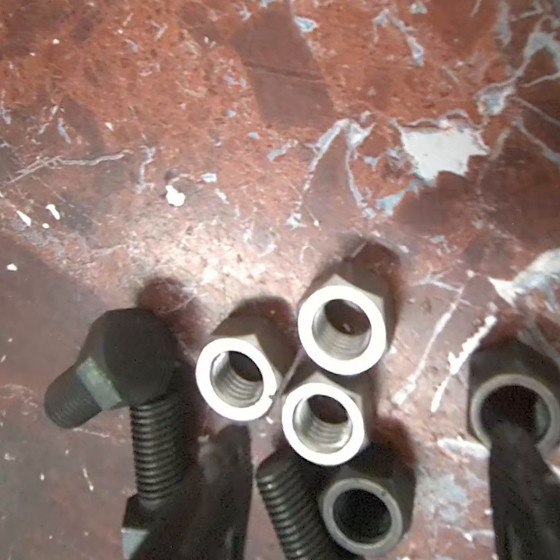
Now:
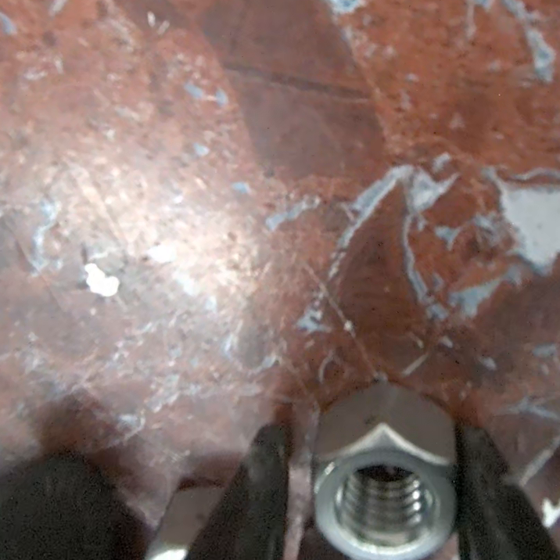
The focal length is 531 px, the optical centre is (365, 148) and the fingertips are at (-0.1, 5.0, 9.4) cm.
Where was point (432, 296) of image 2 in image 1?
[365, 202]
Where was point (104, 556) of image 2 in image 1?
[168, 372]
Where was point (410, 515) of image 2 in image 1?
[358, 344]
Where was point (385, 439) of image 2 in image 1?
[338, 282]
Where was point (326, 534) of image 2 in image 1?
[306, 349]
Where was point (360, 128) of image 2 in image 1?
[318, 97]
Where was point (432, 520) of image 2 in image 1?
[370, 344]
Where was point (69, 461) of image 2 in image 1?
[151, 315]
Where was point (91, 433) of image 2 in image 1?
[164, 300]
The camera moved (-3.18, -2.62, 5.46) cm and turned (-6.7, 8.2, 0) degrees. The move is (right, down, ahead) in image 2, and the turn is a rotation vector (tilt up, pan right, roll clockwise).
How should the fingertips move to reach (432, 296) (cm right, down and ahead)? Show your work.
Match in image 1: (365, 202)
Lens distortion: small
With the camera's turn undone = (365, 202) rotated by (6.7, -8.2, 0) degrees = (289, 140)
Shift in y = 140 - 296 = -156 px
Pixels from centre = 140 - 148 = -8 px
Depth = (focal length * move down - pixels from centre * move ahead) / shift = (531 * (-2.62) - (-8) * 5.46) / (-156) = (-1391.22 - (-43.68)) / (-156) = -1347.54 / (-156) = 8.6 cm
Right of the camera = (x - centre x) * depth / focal length = (432 - 365) * 8.6 / 531 = 1.1 cm
Down from the camera = (y - centre y) * depth / focal length = (296 - 148) * 8.6 / 531 = 2.4 cm
From the fingertips = (right, down, depth) - fingertips = (1.1, 2.4, 8.6) - (-0.1, 5.0, 9.4) = (1.2, -2.6, -0.8) cm
Would closing now pinch that exact spot? no
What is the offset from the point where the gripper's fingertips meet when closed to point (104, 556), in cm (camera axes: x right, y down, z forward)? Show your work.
Match in image 1: (168, 372)
Lens distortion: small
With the camera's turn undone = (168, 372) rotated by (6.7, -8.2, 0) degrees = (87, 314)
Shift in y = 314 - 556 = -242 px
Pixels from centre = 314 - 148 = 166 px
Depth = (focal length * move down - pixels from centre * move ahead) / shift = (531 * (-2.62) - 166 * 5.46) / (-242) = (-1391.22 - 906.36) / (-242) = -2297.58 / (-242) = 9.5 cm
Right of the camera ~ -4.7 cm
Down from the camera ~ 6.9 cm
From the fingertips = (right, down, depth) - fingertips = (-4.7, 6.9, 9.5) - (-0.1, 5.0, 9.4) = (-4.6, 1.9, 0.1) cm
Would closing now pinch that exact spot? maybe
